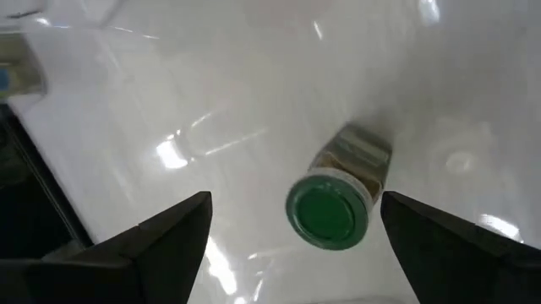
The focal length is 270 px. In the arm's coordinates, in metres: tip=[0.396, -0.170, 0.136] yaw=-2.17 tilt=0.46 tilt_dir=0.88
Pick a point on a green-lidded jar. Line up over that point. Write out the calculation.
Green-lidded jar: at (333, 197)
Spot straight below the gripper: (326, 169)
Offset right in the picture ~ 0.008 m
Offset up in the picture ~ -0.009 m
Picture right, in the arm's axes = (cos(yaw), sin(yaw)) = (cos(-2.17), sin(-2.17)) = (-0.564, -0.826)
Picture up, in the arm's axes = (-sin(yaw), cos(yaw)) = (0.826, -0.564)
Move = offset right * picture right + offset up * picture up = 0.008 * (-0.564, -0.826) + (-0.009) * (0.826, -0.564) = (-0.012, -0.002) m
New position = tip + move = (0.396, -0.170) + (-0.012, -0.002) = (0.384, -0.172) m
Distance to move = sqrt((-0.012)**2 + (-0.002)**2) = 0.012 m
Lined up to begin with (within 0.02 m)? 0.012 < 0.02, so yes
